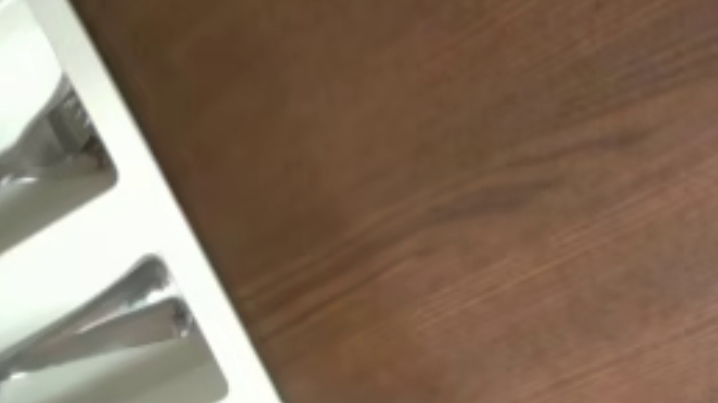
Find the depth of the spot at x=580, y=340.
387 millimeters
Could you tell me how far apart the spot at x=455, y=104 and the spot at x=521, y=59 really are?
32 millimeters
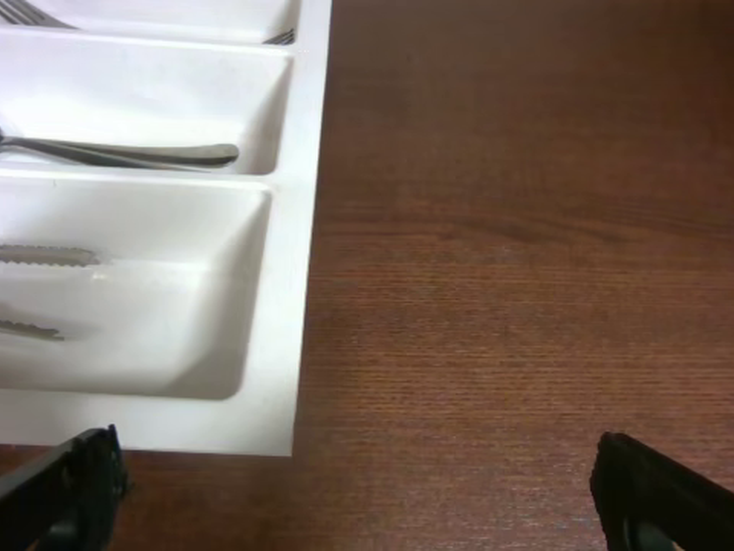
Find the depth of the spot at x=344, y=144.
300 millimeters
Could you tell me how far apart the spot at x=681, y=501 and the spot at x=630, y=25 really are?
467 millimeters
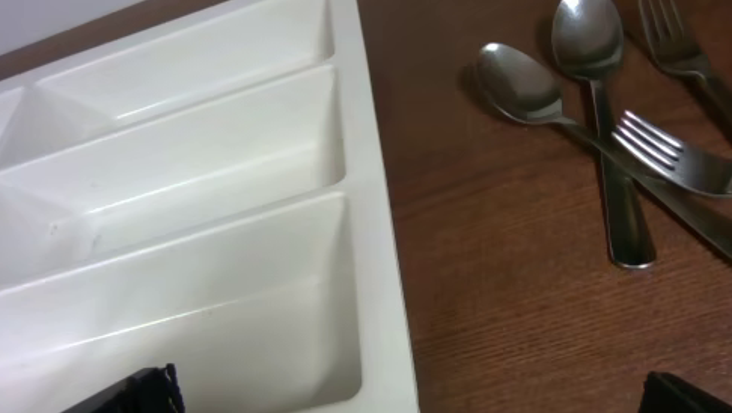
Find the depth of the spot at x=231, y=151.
325 millimeters
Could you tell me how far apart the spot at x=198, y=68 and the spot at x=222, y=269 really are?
209 millimeters
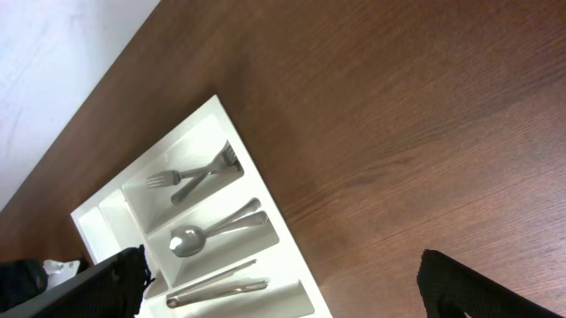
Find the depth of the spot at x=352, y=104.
366 millimeters
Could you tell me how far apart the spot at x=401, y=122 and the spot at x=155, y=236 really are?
425 millimeters
